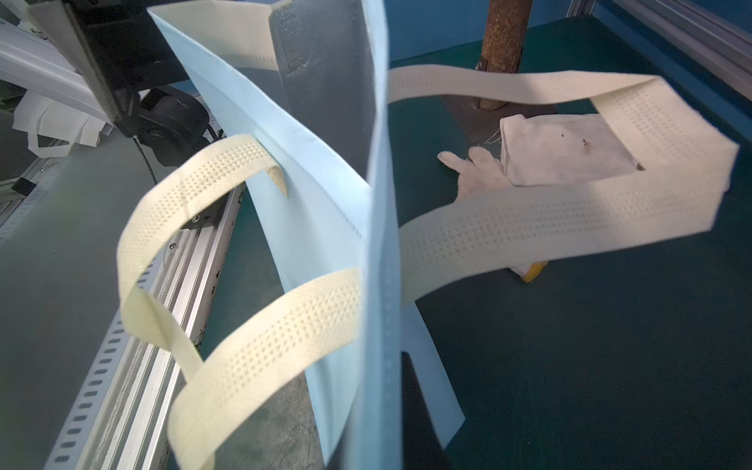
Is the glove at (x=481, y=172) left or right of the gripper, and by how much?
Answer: Best guess: 150 millimeters to the right.
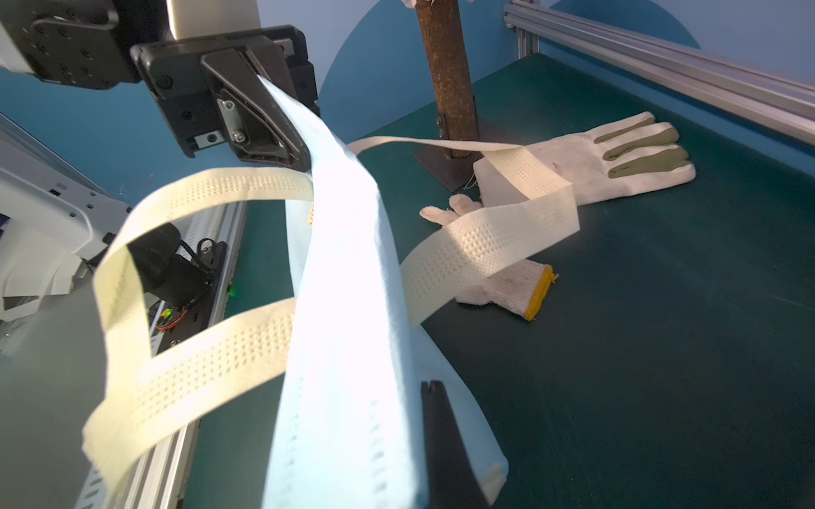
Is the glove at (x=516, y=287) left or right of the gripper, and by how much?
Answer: Best guess: 118 millimeters to the right.
